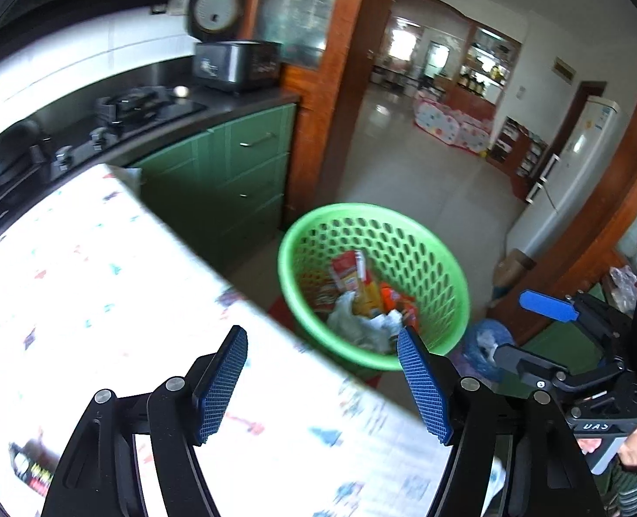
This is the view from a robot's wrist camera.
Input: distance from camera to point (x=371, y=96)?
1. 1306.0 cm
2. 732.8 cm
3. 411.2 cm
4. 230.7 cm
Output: 3
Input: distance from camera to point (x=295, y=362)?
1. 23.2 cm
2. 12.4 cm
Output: 1
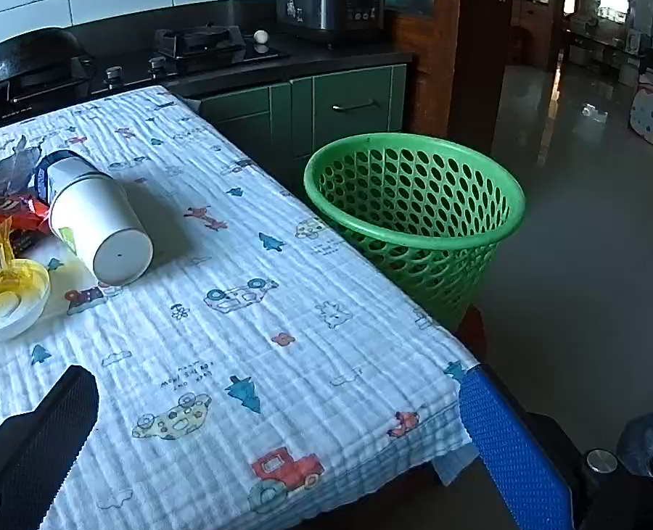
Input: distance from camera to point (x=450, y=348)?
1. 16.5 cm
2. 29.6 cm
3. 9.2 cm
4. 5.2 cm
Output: 2
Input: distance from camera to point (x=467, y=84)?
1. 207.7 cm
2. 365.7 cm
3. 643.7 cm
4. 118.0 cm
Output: 4
